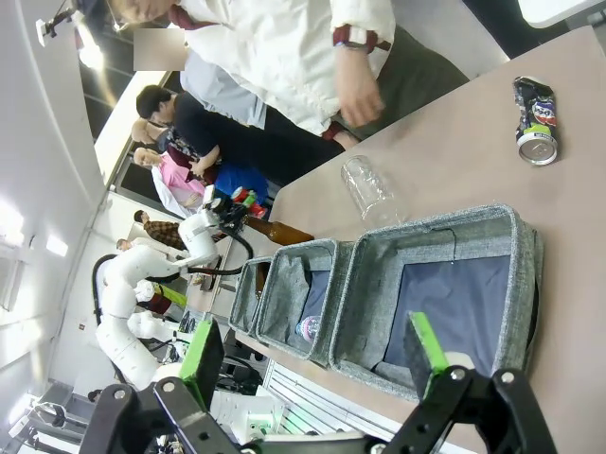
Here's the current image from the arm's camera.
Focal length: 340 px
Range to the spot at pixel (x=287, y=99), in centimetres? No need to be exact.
82 cm
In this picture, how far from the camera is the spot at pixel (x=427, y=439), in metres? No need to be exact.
0.08 m
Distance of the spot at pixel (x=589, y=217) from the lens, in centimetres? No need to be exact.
29 cm
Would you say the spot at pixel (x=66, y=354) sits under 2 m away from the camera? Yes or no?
no
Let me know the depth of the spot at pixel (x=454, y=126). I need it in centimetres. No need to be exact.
56 cm
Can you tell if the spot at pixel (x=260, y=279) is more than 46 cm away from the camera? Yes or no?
yes
